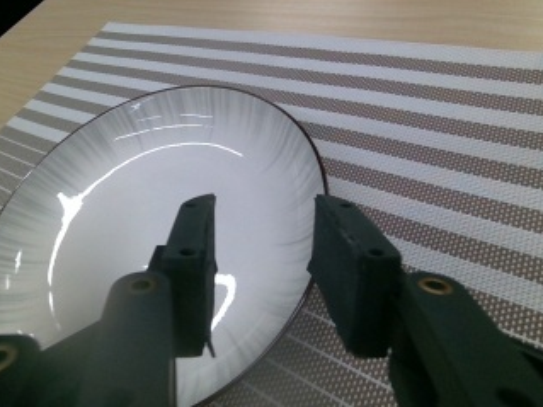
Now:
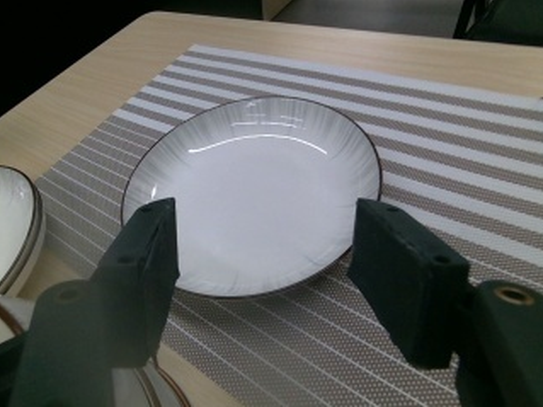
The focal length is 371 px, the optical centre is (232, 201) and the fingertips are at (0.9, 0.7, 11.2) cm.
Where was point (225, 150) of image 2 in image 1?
[131, 166]
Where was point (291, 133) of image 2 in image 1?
[214, 136]
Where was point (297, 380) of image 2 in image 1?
out of view
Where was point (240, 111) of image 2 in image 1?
[145, 111]
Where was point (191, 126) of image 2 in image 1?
[81, 138]
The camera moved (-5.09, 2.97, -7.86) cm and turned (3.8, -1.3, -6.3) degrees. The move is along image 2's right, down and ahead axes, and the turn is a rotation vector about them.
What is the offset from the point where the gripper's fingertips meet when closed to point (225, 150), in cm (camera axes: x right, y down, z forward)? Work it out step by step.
Same point in image 1: (131, 166)
Lens distortion: small
Without the rotation = (131, 166) rotated by (-3.8, 1.3, 6.3) degrees = (144, 181)
Parallax in x = 144 − 225 = -81 px
Pixels from centre = 144 − 232 = -88 px
Depth = (focal length × move right − pixels from centre × move ahead) / parallax = (371 × (-5.09) − (-88) × (-7.86)) / (-81) = (-1888.39 − 691.68) / (-81) = -2580.07 / (-81) = 31.9 cm
Right of the camera = (x − centre x) × depth / focal length = (225 − 232) × 31.9 / 371 = -0.6 cm
Down from the camera = (y − centre y) × depth / focal length = (150 − 201) × 31.9 / 371 = -4.4 cm
From the fingertips = (right, down, depth) − fingertips = (-0.6, -4.4, 31.9) − (0.9, 0.7, 11.2) = (-1.5, -5.1, 20.7) cm
Is that point where the fingertips would close? no
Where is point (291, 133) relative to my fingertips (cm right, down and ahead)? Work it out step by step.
Same point in image 1: (214, 136)
Lens distortion: small
Without the rotation = (214, 136) rotated by (-3.8, 1.3, 6.3) degrees = (228, 160)
Parallax in x = 228 − 291 = -63 px
Pixels from centre = 228 − 232 = -4 px
Depth = (focal length × move right − pixels from centre × move ahead) / parallax = (371 × (-5.09) − (-4) × (-7.86)) / (-63) = (-1888.39 − 31.44) / (-63) = -1919.83 / (-63) = 30.5 cm
Right of the camera = (x − centre x) × depth / focal length = (291 − 232) × 30.5 / 371 = 4.9 cm
Down from the camera = (y − centre y) × depth / focal length = (133 − 201) × 30.5 / 371 = -5.6 cm
From the fingertips = (right, down, depth) − fingertips = (4.9, -5.6, 30.5) − (0.9, 0.7, 11.2) = (4.0, -6.3, 19.3) cm
Is that point where the fingertips would close? no
